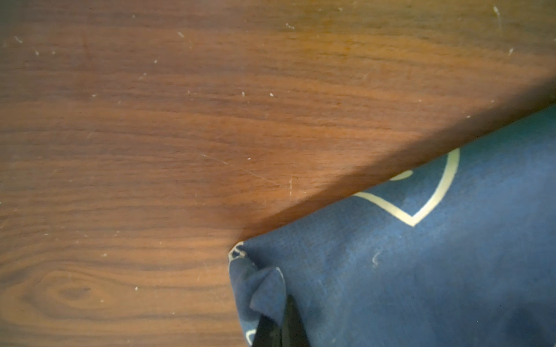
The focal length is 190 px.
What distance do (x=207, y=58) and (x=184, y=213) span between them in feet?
0.272

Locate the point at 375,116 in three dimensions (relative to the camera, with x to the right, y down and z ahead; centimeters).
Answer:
(5.6, -3.5, 11.2)

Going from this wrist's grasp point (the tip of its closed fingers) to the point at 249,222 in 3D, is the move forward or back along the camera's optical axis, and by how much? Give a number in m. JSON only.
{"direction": "forward", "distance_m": 0.027}

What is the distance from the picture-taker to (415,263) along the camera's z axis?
0.117 meters

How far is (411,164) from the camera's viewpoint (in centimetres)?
11.9

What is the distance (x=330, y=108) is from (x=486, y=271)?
134 millimetres

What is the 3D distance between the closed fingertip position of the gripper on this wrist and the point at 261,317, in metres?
0.021

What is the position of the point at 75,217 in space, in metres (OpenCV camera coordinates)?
(-0.120, 0.021, 0.116)

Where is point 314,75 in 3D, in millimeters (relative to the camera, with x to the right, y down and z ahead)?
(20, -54, 106)

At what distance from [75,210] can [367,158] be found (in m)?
0.177

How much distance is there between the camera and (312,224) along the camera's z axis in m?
0.116

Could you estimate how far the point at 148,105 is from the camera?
4.14 inches

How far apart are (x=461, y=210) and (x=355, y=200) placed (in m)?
0.057

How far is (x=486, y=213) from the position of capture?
0.108m

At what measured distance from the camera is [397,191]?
0.362 feet

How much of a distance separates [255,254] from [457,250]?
0.121 metres

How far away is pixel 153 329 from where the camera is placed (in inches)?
5.35

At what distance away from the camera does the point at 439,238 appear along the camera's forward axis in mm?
114

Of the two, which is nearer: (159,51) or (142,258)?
(159,51)

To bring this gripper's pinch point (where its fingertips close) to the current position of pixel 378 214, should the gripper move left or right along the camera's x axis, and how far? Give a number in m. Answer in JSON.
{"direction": "right", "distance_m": 0.057}

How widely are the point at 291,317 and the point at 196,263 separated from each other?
7.8 centimetres

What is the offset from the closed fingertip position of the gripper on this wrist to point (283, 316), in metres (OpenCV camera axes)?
(0.002, -0.001, -0.020)

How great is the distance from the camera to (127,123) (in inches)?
4.19

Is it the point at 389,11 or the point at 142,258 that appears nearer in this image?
the point at 389,11
